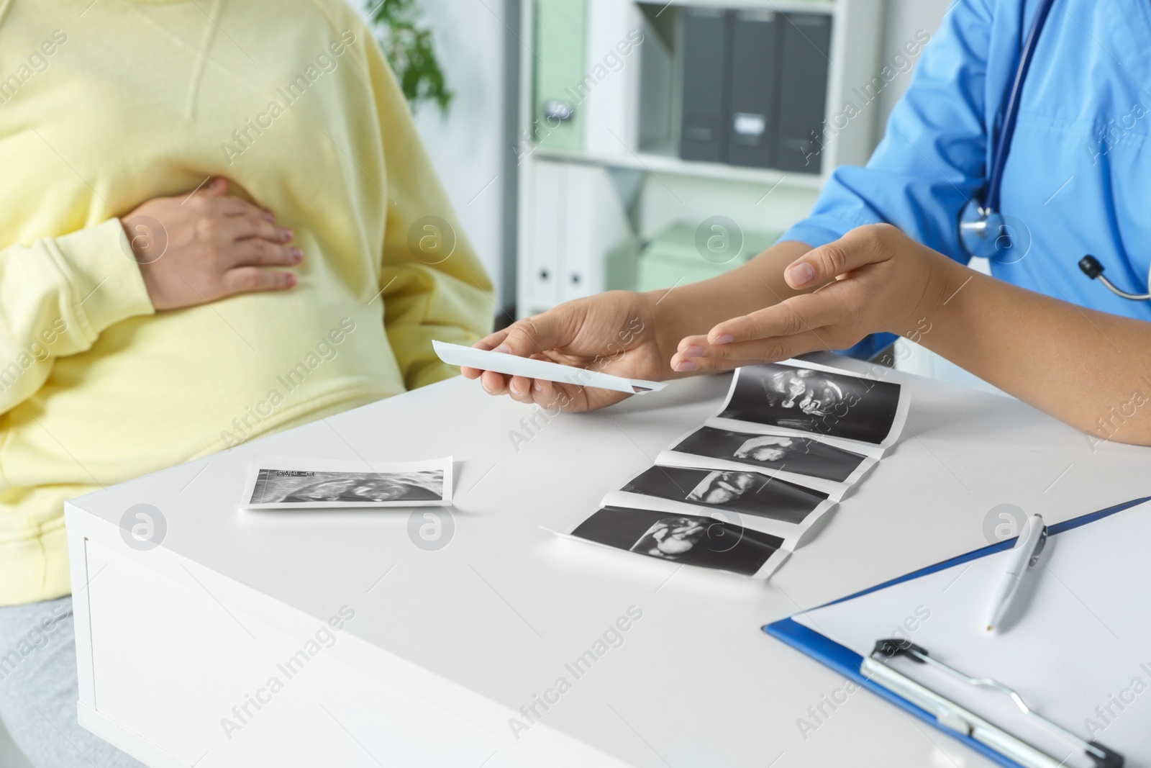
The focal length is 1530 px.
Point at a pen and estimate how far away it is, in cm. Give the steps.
Pixel: (1018, 568)
Edge pixels: (988, 630), (1041, 516)
Size in pixels = √((1041 − 988)² + (630 − 516)²) = 126 px
True size ≈ 8.5 cm
Depth = focal length × true size / size in pixels = 1530 × 8.5 / 126 = 103.2 cm
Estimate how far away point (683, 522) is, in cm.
110.3
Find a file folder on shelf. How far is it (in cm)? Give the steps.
Pixel: (753, 88)
Edge pixels: (751, 165), (757, 11)
Size in pixels = √((757 − 751)² + (165 − 11)²) = 154 px
True size ≈ 29.3 cm
Depth = focal length × true size / size in pixels = 1530 × 29.3 / 154 = 291.1 cm
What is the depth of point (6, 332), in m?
1.42
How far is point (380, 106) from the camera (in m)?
1.75
